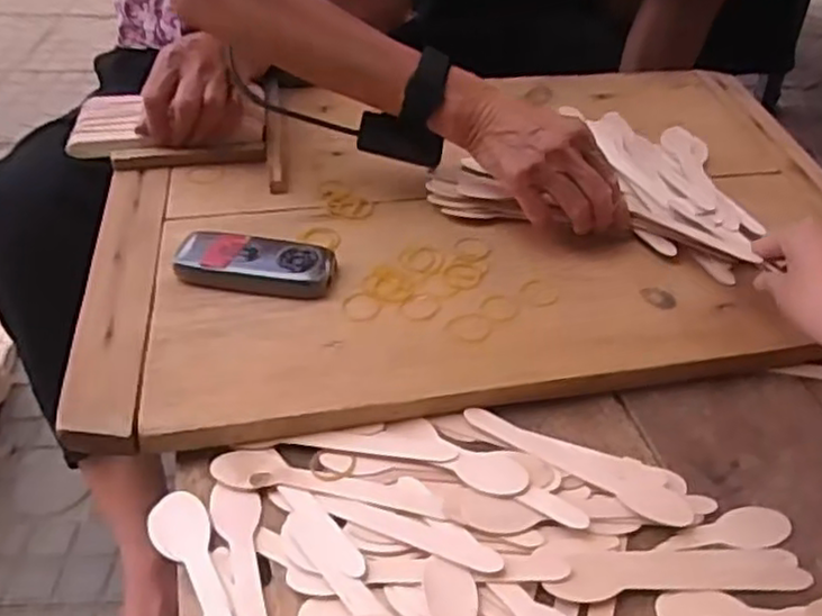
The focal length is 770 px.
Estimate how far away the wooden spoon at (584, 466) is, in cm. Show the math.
Edges: (467, 409), (688, 525)
Real span parallel to the image plane: about 16.0 cm
Apparent span = sqrt((688 - 467)^2 + (525 - 409)^2) = 250 px
Distance from the camera = focal length * real span / apparent span = 770 * 16.0 / 250 = 49.3 cm
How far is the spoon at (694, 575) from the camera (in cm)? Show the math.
Edges: (544, 584), (806, 570)
Real span parallel to the image plane: about 15.0 cm
Apparent span = sqrt((806 - 544)^2 + (584 - 570)^2) = 262 px
Distance from the camera = focal length * real span / apparent span = 770 * 15.0 / 262 = 44.1 cm
